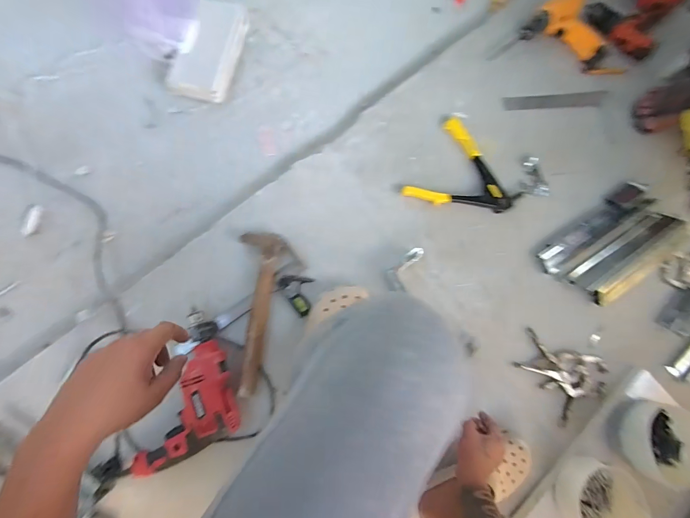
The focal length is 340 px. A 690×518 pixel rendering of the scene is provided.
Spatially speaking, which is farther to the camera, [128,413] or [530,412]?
[530,412]

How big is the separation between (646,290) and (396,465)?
0.90 meters

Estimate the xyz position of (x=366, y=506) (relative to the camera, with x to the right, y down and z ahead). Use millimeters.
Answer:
(15, 172, 230)

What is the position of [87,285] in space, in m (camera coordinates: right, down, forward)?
(-0.522, 0.055, 0.695)

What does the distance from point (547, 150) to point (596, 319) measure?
1.354 feet

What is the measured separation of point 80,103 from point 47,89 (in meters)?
0.06

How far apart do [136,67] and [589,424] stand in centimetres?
123.8

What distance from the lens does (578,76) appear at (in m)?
0.87

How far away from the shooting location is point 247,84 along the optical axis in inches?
31.03

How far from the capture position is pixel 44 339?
673 mm

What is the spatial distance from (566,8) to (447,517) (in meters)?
1.19

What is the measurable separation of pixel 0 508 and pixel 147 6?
0.87 m

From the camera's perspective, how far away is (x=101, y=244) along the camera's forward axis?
68.4 centimetres

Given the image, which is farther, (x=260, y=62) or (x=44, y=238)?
(x=260, y=62)

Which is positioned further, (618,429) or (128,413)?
(618,429)

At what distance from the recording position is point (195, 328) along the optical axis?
635 millimetres

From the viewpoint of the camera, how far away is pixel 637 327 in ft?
2.65

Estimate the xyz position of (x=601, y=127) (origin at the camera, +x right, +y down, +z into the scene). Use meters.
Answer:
(0.669, -0.342, 0.877)

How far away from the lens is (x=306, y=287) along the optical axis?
714 mm

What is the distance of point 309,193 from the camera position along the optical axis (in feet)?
2.40

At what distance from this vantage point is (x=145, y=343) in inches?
13.61
